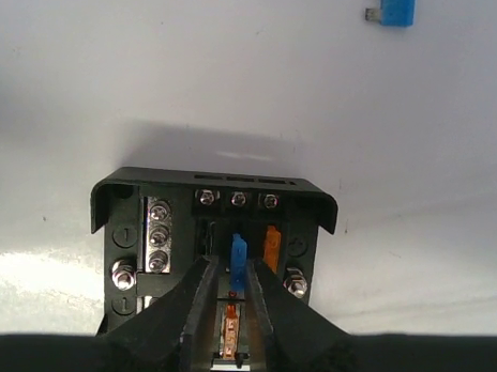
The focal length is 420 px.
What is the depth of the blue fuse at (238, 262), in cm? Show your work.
Actual size ~ 2.1 cm
Edge pixels: (238, 234), (238, 291)
Apparent size = 291 - 234 = 57 px
Distance = focal length * actual size / apparent size = 420 * 2.1 / 57 = 15.5 cm
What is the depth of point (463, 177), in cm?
18.8
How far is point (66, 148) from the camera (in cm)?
17.2
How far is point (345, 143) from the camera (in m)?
0.18
